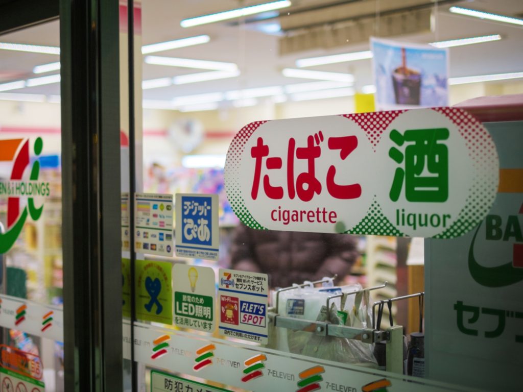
Q1. Give me the range from the camera to the person in dark jacket at <292, 255>.
A1. 3.03 metres

Q2. Please report the distance between the lens and the point at <435, 230>.
A2. 2.70 metres

Q3. is the point at <341, 239> more distant from the lens than the point at <19, 31>
A3. no

Q4. What is the distance between the camera and the point at <435, 201>?
A4. 2.70 metres

Q5. What distance is there between the point at <19, 31> and the person in dark jacket at <292, 255>?
A5. 1.95 metres

